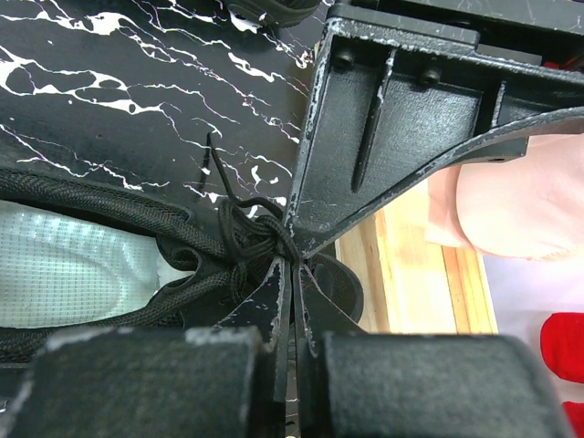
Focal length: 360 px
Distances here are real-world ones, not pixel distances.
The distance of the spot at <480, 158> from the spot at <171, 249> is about 140 mm.
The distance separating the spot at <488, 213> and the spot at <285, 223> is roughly 191 mm.
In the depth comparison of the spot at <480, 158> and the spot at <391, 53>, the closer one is the spot at <391, 53>.
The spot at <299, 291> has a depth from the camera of 108 mm.
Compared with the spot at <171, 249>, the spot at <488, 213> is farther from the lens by 118 mm.
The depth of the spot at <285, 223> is 143 mm.
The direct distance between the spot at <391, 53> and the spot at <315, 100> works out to 30 mm.
